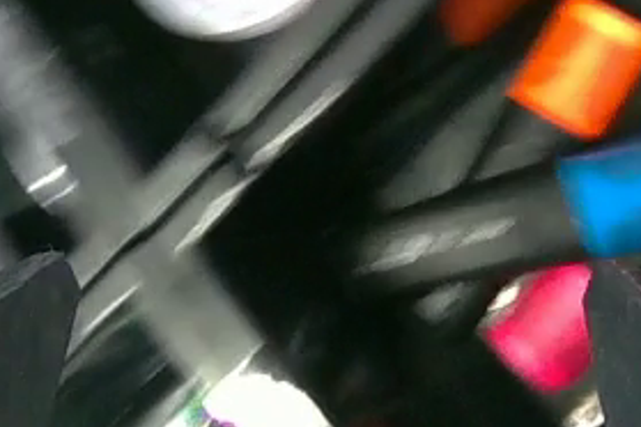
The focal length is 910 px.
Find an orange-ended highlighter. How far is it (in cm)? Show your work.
Position in the image: (587, 60)
Endpoints: (551, 121), (617, 10)
Apparent size = sqrt((617 - 551)^2 + (121 - 10)^2) = 129 px
Real size ≈ 3.4 cm
Depth = focal length * real size / apparent size = 910 * 3.4 / 129 = 24.0 cm
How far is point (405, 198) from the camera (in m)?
0.28
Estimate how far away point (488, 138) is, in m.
0.27
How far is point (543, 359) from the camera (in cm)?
24.3
